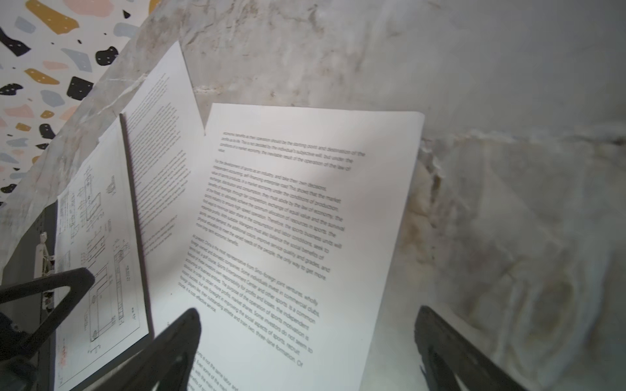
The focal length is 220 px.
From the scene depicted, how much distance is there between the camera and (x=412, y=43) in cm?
14.6

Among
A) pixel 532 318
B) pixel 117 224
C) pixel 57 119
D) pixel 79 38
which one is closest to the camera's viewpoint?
pixel 532 318

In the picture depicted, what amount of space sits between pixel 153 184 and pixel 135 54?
0.789 feet

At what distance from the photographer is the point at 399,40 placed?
0.151 meters

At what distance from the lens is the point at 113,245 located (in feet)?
0.903

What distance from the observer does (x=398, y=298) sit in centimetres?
12.5

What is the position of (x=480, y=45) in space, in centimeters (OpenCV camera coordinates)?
(10.1, -8.1, 12.8)

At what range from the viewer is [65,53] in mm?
394

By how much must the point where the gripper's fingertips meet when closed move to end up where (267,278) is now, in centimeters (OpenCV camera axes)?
(-3.0, 1.0, 7.2)

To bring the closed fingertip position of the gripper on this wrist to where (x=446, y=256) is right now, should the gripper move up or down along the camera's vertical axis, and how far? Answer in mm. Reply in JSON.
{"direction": "up", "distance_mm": 19}

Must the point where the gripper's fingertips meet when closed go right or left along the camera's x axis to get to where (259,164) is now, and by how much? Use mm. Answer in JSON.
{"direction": "left", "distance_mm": 42}

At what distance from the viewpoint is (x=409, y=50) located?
146 mm

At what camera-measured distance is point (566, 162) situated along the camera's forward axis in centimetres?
10.3

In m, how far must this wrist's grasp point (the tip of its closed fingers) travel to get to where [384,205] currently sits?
0.078

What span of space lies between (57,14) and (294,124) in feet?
1.570

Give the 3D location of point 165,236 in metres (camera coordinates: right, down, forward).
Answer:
(-0.153, 0.042, 0.233)

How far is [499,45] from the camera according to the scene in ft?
0.405

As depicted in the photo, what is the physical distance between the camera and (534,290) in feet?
0.330

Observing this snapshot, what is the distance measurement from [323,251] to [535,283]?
10.7 cm

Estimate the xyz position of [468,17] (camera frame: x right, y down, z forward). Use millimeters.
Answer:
(98, -101, 133)

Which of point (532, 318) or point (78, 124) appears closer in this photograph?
point (532, 318)

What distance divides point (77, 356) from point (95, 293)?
0.234 ft

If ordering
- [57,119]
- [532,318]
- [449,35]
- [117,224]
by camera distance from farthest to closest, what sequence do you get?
[57,119], [117,224], [449,35], [532,318]

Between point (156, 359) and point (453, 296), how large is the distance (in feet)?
0.429

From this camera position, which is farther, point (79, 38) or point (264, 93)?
point (79, 38)

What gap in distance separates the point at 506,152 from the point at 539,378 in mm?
97

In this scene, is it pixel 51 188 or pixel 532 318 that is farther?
pixel 51 188
